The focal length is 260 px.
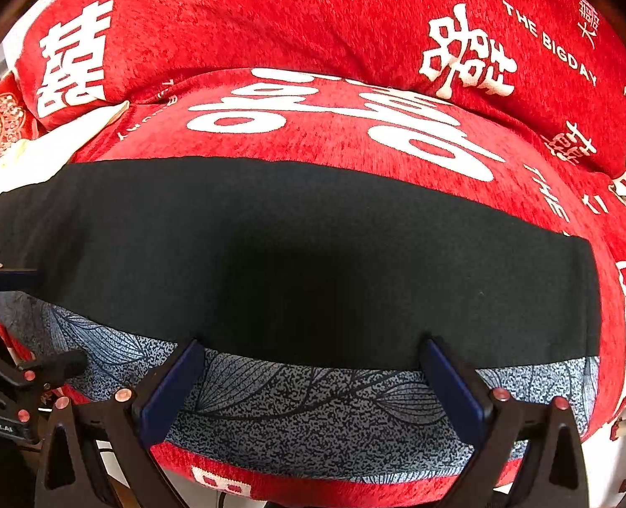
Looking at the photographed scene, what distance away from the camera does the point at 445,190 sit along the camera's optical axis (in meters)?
0.17

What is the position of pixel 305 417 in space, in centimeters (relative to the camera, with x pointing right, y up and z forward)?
(-0.3, -7.0, 9.4)

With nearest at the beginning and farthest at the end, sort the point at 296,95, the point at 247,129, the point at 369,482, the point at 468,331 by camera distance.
the point at 369,482 → the point at 468,331 → the point at 247,129 → the point at 296,95

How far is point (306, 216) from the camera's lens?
12.7 centimetres

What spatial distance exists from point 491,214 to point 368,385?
4.62 inches

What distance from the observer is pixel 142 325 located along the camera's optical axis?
0.11 metres

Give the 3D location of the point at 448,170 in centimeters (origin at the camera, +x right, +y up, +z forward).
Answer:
(11.6, 7.3, 19.2)

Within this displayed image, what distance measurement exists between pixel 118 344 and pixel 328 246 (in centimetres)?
12.8

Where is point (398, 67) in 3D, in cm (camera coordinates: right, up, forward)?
(14.4, 31.7, 33.5)

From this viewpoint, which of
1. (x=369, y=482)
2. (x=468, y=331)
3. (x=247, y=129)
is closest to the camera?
(x=369, y=482)

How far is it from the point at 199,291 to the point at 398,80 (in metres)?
0.45

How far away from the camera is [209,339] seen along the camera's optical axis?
4.36 inches

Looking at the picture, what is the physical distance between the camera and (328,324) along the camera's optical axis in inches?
4.41

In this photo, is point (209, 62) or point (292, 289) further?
point (209, 62)

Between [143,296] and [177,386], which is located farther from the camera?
[143,296]

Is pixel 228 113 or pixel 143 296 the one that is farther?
pixel 228 113

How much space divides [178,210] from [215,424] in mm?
114

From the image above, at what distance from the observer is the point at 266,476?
0.08 m

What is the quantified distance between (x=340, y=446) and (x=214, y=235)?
0.12 metres

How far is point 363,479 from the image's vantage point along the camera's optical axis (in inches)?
3.00

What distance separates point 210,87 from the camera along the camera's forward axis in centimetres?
38.8

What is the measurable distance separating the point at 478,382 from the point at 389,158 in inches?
6.91

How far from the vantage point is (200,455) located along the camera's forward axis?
3.17 inches
